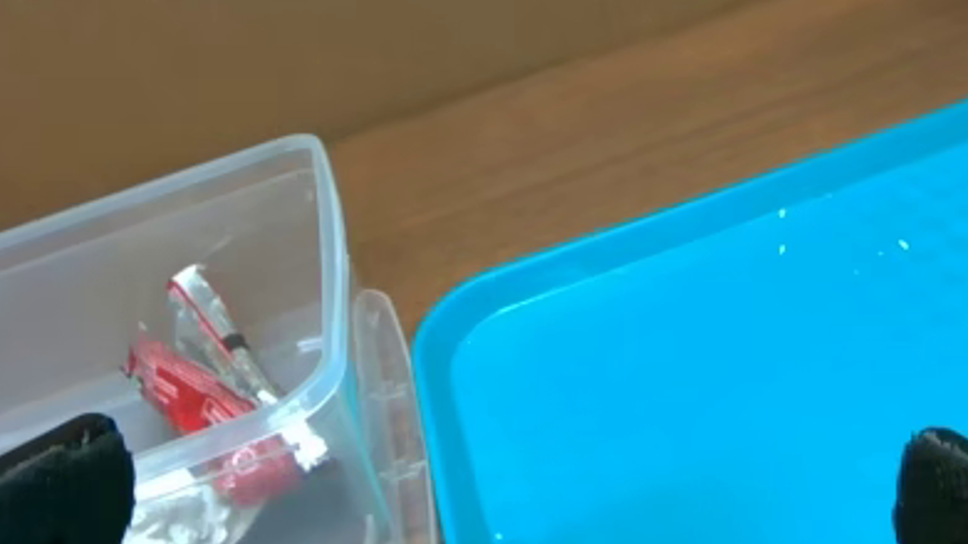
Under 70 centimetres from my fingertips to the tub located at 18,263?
Yes.
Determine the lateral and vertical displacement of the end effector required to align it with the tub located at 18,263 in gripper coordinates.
Left by 22.2 centimetres, then down by 11.9 centimetres.
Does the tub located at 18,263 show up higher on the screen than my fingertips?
Yes.
